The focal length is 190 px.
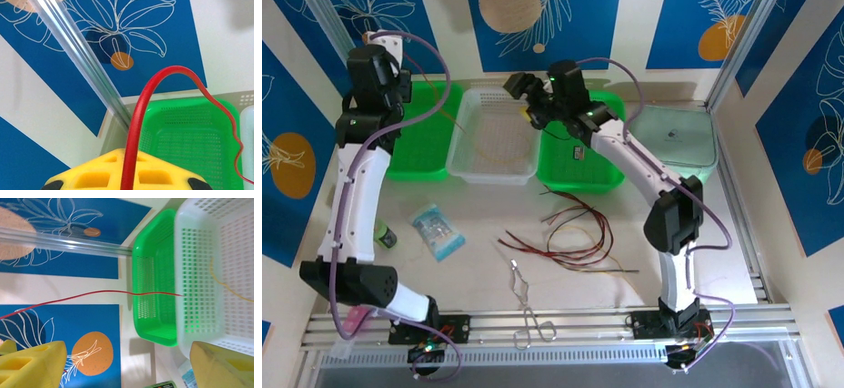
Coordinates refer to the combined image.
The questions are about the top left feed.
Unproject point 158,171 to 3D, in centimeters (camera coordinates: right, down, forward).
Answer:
(1.1, 2.8, 7.3)

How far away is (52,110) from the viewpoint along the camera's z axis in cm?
40.6

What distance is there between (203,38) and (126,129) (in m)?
0.40

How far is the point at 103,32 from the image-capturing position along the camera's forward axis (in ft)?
1.45

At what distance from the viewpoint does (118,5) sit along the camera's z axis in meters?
0.39

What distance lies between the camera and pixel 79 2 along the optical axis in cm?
39.9

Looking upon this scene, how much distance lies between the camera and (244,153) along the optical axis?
0.39m

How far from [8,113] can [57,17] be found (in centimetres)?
22.6

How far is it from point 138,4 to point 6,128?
12.99 inches

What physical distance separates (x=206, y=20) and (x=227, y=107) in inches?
8.87

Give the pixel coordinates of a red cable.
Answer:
(138,112)

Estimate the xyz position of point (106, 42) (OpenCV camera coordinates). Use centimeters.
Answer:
(-4.9, -12.7, 46.3)

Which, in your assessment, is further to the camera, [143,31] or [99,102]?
[99,102]

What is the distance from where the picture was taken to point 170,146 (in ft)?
1.86

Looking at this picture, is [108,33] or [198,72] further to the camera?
[198,72]

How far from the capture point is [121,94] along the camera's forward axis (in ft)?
1.97

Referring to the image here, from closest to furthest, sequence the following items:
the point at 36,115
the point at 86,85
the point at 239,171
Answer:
the point at 36,115
the point at 239,171
the point at 86,85

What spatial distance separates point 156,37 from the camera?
424 millimetres
